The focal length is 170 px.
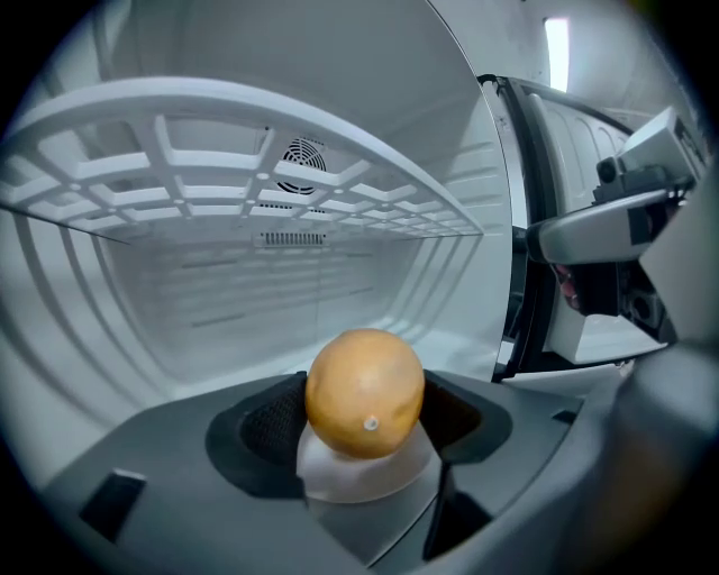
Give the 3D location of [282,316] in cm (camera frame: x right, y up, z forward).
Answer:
(-10.4, -4.0, 21.8)

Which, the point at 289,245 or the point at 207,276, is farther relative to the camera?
the point at 289,245

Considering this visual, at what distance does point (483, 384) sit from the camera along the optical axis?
0.060 meters

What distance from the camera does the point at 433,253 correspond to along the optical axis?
256mm

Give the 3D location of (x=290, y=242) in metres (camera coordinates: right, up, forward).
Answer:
(-0.089, 0.059, 0.207)

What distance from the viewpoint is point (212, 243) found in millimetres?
146

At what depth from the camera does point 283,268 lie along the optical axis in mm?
209

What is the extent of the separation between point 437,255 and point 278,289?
23.9 centimetres

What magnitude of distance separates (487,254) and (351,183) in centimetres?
21.7

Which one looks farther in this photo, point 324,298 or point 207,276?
point 324,298

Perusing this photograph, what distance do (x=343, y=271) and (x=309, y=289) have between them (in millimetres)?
64

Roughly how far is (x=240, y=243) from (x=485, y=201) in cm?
31.8

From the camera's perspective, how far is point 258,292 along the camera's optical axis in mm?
192

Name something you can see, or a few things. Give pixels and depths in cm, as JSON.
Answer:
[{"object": "round orange fruit", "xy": [365, 390], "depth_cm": 6.3}]

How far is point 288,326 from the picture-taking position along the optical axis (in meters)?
0.225

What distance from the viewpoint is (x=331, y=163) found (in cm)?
22.9

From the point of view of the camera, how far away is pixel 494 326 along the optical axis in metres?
0.200

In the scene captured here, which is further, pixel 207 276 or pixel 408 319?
pixel 408 319
